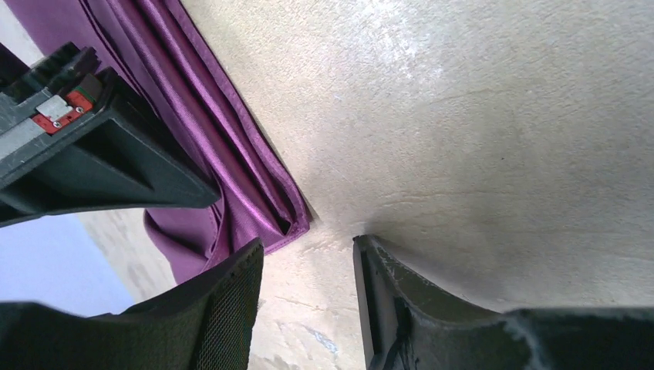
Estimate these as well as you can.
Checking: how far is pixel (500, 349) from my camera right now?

4.0 cm.

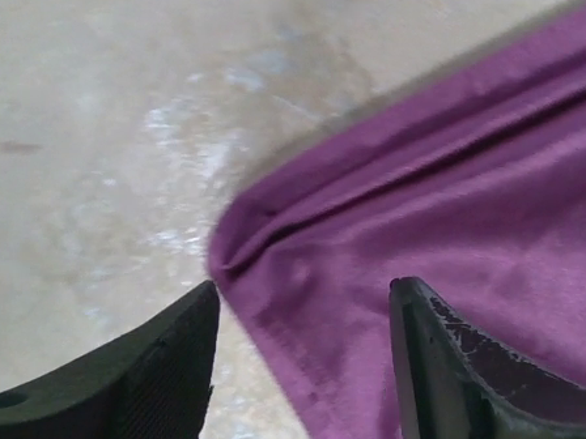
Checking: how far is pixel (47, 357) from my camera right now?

23.5 cm.

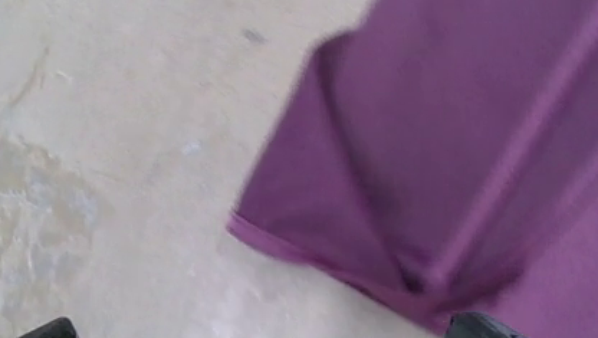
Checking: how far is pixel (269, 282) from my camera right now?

24.8 cm.

